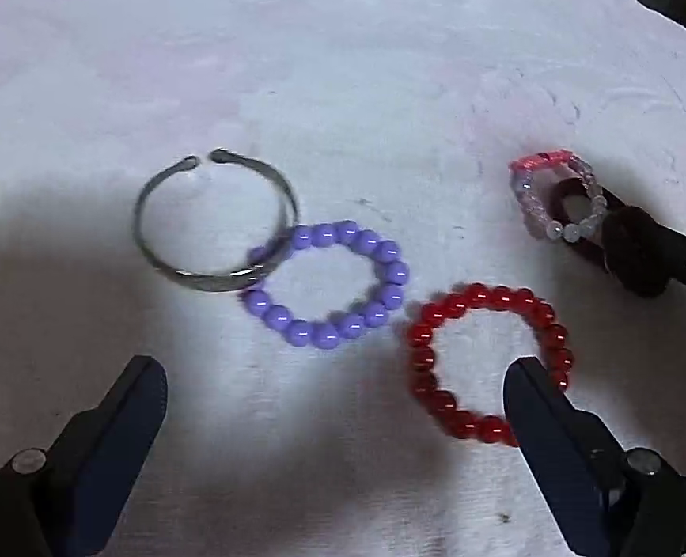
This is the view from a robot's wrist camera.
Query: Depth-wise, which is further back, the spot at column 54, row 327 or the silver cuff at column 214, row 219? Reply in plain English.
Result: The silver cuff at column 214, row 219 is further.
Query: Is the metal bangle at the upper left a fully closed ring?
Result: No, it has a gap.
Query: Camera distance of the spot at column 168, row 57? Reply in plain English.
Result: Maybe 22.4 cm.
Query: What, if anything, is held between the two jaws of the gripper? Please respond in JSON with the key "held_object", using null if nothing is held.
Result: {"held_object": null}
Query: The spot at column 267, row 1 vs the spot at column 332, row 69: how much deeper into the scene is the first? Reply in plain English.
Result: By about 3.9 cm.
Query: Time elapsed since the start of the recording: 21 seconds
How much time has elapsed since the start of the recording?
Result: The elapsed time is 21 seconds.
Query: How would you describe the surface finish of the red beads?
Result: Smooth and glossy
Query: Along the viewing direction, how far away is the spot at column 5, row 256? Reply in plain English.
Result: Close to 14.8 cm.
